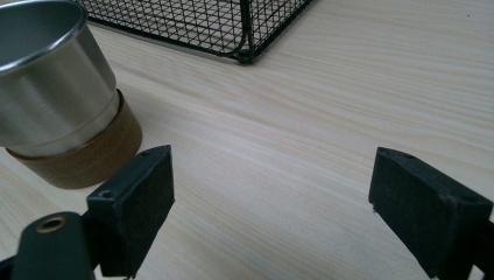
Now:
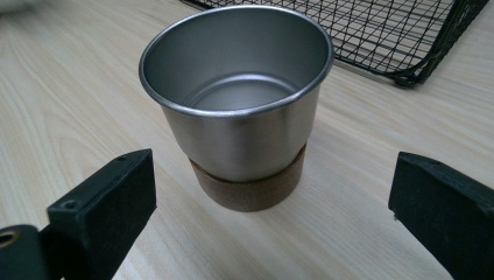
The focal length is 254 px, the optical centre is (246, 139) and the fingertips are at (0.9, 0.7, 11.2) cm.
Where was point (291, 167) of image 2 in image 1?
[110, 127]
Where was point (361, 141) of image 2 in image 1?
[198, 113]
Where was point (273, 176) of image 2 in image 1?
[91, 140]
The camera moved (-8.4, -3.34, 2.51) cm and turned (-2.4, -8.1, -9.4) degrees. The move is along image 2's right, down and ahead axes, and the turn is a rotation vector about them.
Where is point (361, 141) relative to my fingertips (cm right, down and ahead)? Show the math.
Match in image 1: (198, 113)
Lens distortion: small
With the camera's turn undone = (198, 113) rotated by (2.4, 8.1, 9.4) degrees = (240, 98)
Parallax in x = 240 - 361 = -121 px
Pixels from centre = 240 - 246 = -6 px
Depth = (focal length * move right - pixels from centre * move ahead) / parallax = (254 * (-8.4) - (-6) * 2.51) / (-121) = (-2133.6 - (-15.06)) / (-121) = -2118.54 / (-121) = 17.5 cm
Right of the camera = (x - centre x) * depth / focal length = (361 - 246) * 17.5 / 254 = 7.9 cm
Down from the camera = (y - centre y) * depth / focal length = (141 - 139) * 17.5 / 254 = 0.1 cm
Offset = (right, down, depth) - fingertips = (7.9, 0.1, 17.5) - (0.9, 0.7, 11.2) = (7.0, -0.6, 6.3) cm
Between the fingers? no
